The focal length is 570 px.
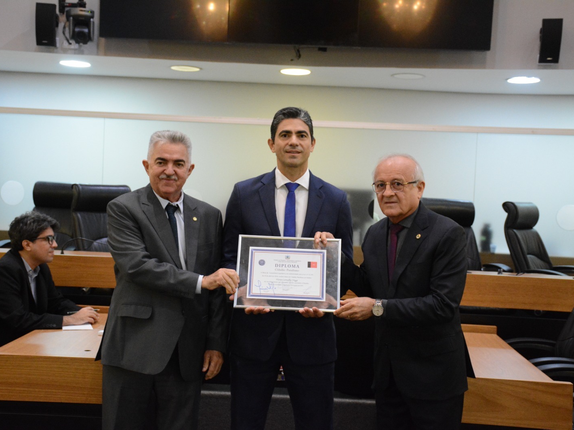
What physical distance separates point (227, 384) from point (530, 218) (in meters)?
3.49

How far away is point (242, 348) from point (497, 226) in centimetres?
426

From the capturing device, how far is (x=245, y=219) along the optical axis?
208cm

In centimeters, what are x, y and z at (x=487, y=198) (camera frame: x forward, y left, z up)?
(557, -196, 16)

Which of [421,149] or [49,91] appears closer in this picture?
[421,149]

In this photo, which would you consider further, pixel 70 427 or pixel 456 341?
pixel 70 427

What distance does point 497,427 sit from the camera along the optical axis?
8.24 feet

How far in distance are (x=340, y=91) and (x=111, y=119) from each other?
9.25 ft

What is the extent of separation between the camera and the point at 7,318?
109 inches

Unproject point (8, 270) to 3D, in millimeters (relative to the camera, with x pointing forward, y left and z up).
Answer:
(2865, 1418, -285)

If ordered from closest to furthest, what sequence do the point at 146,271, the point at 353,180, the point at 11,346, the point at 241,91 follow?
the point at 146,271
the point at 11,346
the point at 353,180
the point at 241,91

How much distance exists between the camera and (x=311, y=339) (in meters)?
2.00

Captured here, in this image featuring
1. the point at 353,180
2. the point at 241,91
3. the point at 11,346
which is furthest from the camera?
the point at 241,91

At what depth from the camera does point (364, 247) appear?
220cm

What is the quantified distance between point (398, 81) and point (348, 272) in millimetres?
4597

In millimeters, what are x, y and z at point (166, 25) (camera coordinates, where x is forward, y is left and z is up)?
(5363, 1143, 1804)

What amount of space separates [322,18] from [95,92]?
10.3 feet

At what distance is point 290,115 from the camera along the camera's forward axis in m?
2.09

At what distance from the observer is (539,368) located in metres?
2.64

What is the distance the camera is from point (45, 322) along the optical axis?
9.34ft

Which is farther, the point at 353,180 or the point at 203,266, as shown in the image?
the point at 353,180

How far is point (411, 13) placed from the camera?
5.33 meters

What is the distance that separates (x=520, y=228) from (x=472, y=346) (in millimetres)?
2516
